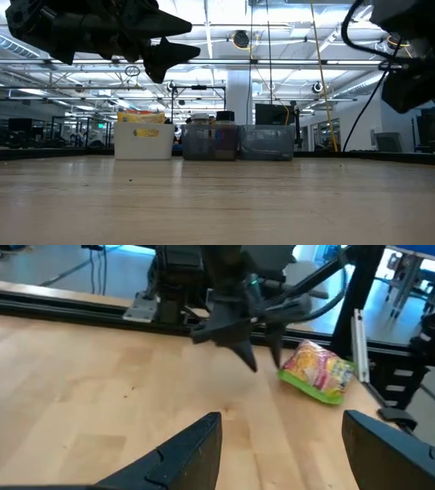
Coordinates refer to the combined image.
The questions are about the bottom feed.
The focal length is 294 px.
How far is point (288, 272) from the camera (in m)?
0.938
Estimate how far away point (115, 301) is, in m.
0.624
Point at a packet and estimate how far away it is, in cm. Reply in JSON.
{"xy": [317, 371], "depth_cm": 46.3}
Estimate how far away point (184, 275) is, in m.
0.523
